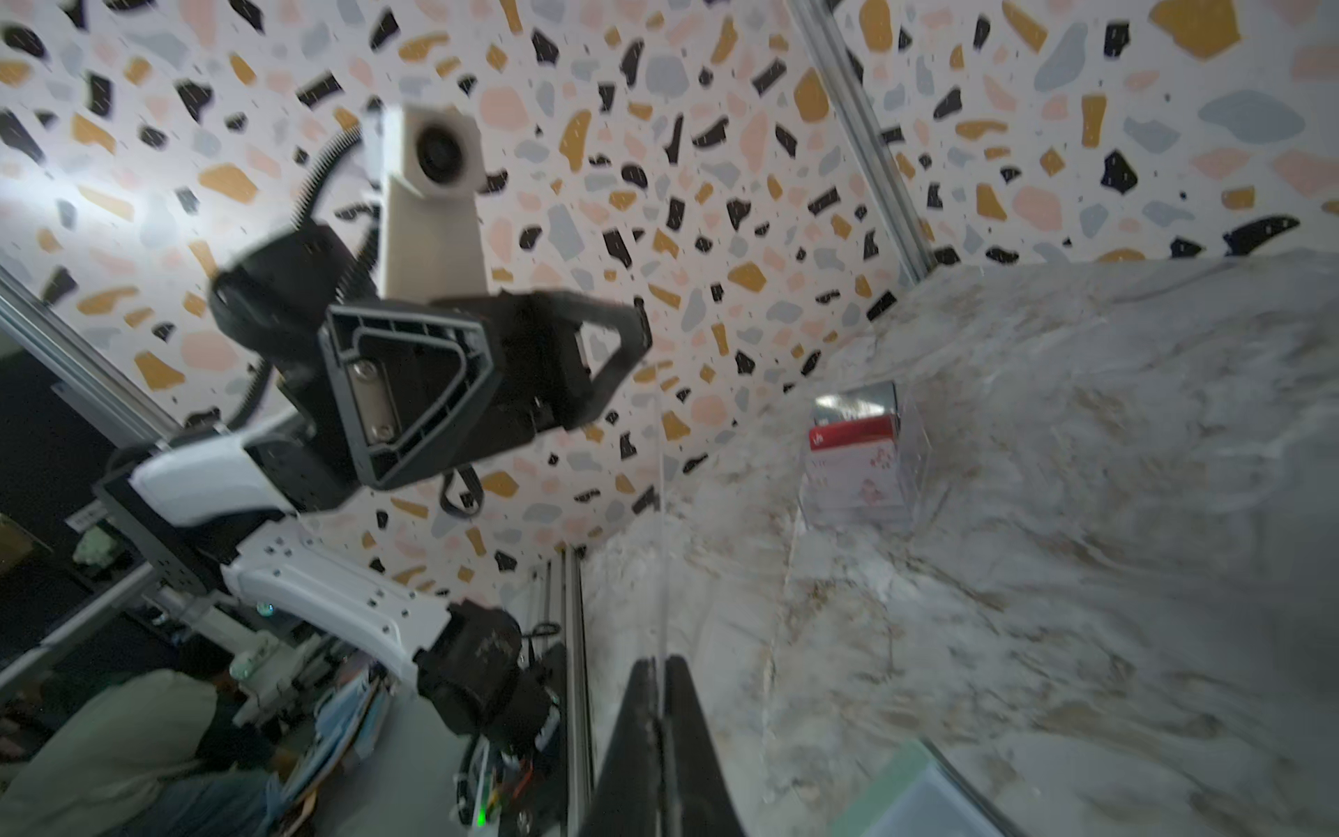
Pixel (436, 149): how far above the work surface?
Its height is 387 mm.
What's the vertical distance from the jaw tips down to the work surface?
The tips are 251 mm up.
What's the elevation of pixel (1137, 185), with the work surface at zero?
Its height is 62 mm.
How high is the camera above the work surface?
It's 319 mm up.
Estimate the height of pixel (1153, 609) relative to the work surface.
Its height is 0 mm.
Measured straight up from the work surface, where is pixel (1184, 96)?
Its height is 129 mm.
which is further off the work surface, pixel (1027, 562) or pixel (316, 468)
Pixel (316, 468) is higher.
